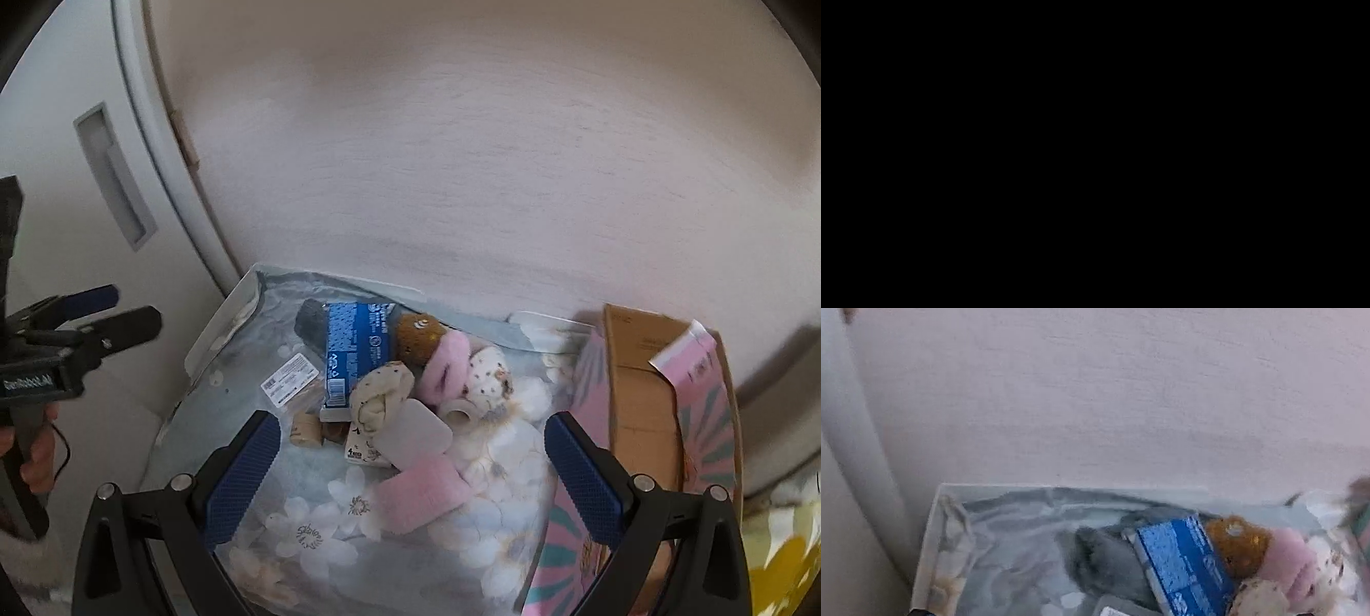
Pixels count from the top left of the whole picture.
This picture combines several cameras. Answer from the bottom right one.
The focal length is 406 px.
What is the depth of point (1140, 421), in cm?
32.6
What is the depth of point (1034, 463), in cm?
34.8
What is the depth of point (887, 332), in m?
0.233
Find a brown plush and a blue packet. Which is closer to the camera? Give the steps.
Brown plush: pixel (1239, 542), depth ≈ 37.9 cm
Blue packet: pixel (1183, 581), depth ≈ 33.7 cm
Comparison: 33.7 < 37.9
Closer: blue packet
